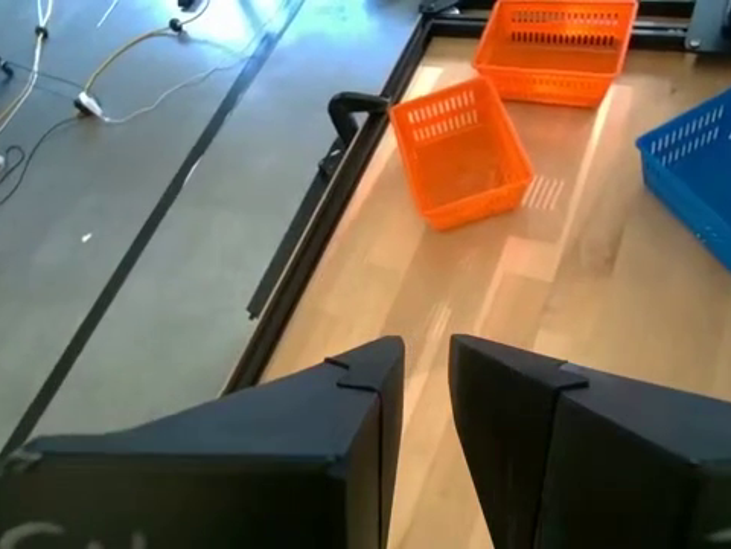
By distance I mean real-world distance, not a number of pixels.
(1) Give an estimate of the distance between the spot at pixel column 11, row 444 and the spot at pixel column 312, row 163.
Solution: Around 130 cm
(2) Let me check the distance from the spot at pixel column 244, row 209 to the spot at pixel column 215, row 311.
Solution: Around 40 cm
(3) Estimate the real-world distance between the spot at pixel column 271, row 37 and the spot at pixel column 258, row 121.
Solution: Around 55 cm
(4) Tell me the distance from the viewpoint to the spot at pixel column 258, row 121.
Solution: Around 197 cm
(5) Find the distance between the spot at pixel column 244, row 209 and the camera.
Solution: Around 175 cm
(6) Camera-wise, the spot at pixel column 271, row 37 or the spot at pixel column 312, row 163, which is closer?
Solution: The spot at pixel column 312, row 163
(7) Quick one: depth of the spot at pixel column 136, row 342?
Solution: Around 158 cm
